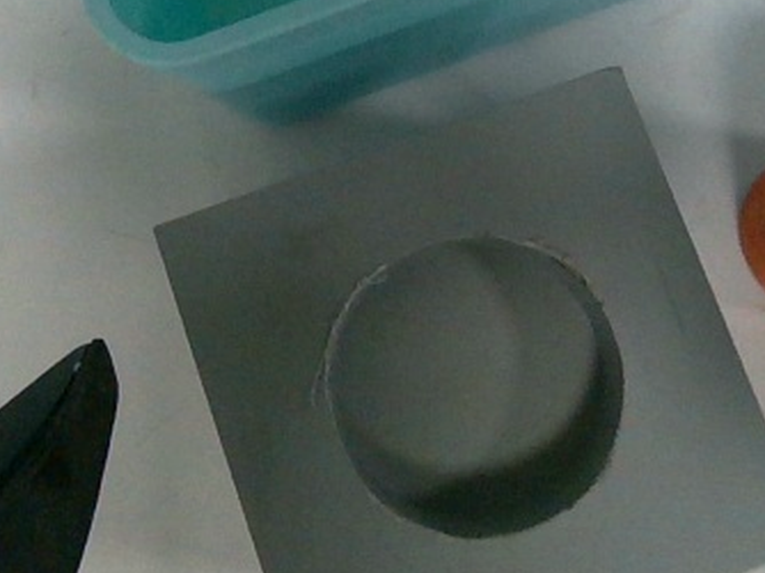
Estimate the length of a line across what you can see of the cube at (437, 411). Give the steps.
True span: about 8.7 cm
Endpoints: (234, 483), (718, 313)
Apparent span = sqrt((718 - 234)^2 + (483 - 313)^2) = 513 px
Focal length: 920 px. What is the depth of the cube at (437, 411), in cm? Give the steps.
Depth = focal length * true span / apparent span = 920 * 8.7 / 513 = 15.6 cm
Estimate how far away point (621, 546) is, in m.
0.149
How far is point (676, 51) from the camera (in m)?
0.240
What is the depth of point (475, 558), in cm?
14.9
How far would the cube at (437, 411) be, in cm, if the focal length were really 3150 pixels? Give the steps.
Depth = focal length * true span / apparent span = 3150 * 8.7 / 513 = 53.4 cm
